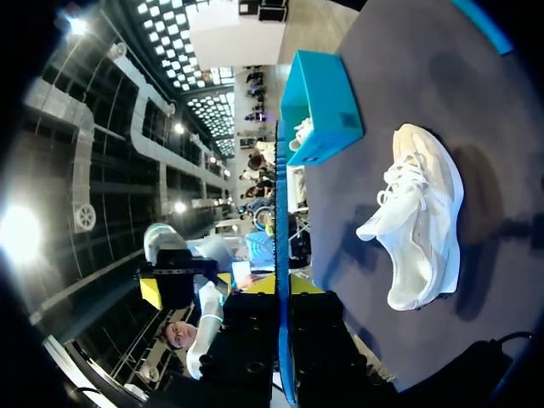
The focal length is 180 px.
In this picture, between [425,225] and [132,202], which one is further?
[132,202]

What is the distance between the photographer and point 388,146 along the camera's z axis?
321 millimetres

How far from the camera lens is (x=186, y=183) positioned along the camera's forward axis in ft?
21.85

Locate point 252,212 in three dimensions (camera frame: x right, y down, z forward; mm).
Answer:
(-646, 62, 3593)

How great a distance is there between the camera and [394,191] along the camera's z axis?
0.21m

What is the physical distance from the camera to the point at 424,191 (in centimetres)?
17.5

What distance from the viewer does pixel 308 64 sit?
37.5cm

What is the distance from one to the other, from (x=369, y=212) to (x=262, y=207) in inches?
123.56

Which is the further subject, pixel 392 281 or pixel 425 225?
pixel 392 281

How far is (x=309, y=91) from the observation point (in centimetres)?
37.3

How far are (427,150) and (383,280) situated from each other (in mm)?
328

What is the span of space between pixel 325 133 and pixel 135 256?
607.6 cm

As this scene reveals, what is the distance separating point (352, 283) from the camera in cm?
53.7

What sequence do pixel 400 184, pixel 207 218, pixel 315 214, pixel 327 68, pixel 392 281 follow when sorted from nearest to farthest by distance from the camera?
pixel 400 184, pixel 392 281, pixel 327 68, pixel 315 214, pixel 207 218

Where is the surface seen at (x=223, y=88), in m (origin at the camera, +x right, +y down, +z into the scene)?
(-2.480, -4.905, 5.800)

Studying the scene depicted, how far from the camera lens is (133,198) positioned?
4.04 metres

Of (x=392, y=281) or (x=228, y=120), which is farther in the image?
(x=228, y=120)

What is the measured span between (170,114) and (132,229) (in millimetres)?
4657

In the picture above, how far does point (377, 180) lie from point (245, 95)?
7406 millimetres

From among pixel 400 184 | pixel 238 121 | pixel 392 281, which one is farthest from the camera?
pixel 238 121

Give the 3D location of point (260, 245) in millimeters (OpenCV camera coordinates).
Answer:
(-434, 673, 3261)

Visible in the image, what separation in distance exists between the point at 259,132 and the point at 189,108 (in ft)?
11.27

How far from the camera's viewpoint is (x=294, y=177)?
5.819 ft
